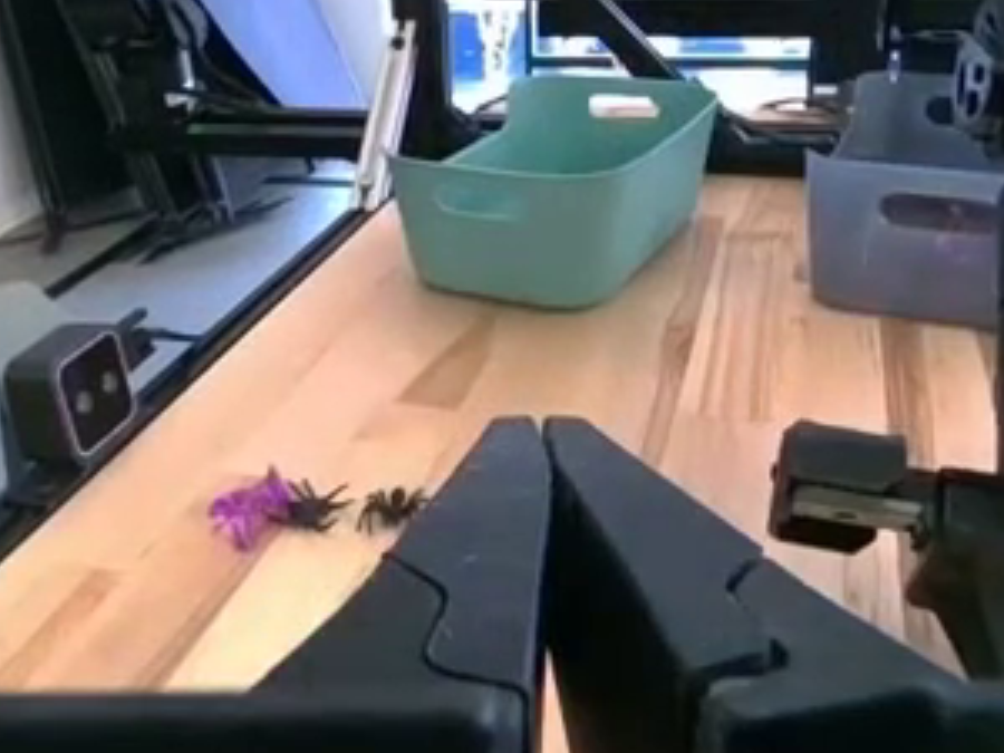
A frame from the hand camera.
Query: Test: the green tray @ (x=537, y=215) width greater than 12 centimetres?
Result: yes
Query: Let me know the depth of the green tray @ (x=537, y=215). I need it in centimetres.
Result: 54.3 centimetres.
